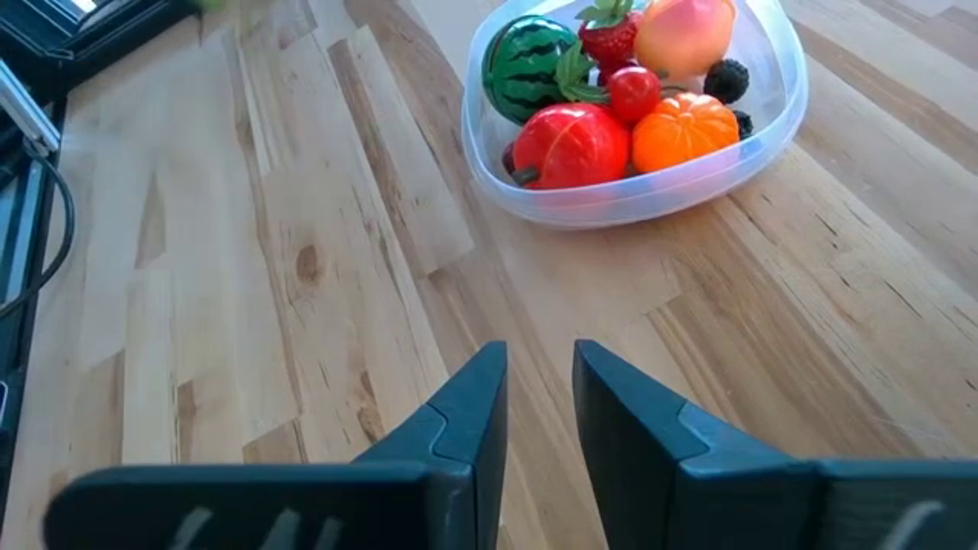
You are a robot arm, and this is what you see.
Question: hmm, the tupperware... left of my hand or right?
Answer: Right for the tupperware.

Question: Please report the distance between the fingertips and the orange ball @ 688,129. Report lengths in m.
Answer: Looks like 0.195 meters.

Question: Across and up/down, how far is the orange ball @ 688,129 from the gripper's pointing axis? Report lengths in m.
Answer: The alignment correction needed for the orange ball @ 688,129 in the gripper's frame is 0.088 meters to the right and 0.038 meters up.

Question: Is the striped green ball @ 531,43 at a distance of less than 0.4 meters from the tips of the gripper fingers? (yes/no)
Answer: yes

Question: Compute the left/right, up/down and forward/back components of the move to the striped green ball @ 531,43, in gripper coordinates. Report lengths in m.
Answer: The gripper should go 0.009 meters to the right, 0.083 meters up and 0.220 meters forward.

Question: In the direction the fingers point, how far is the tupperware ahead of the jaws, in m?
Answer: Roughly 0.153 meters ahead of the tips.

